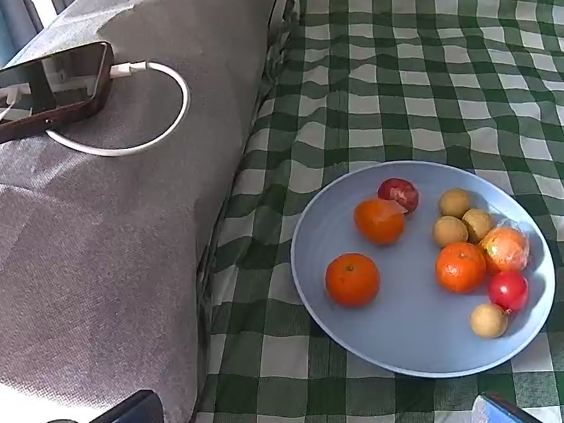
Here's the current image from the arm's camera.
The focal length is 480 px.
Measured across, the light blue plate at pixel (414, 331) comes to 0.19 meters.
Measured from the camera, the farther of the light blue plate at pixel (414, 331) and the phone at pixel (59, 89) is the light blue plate.
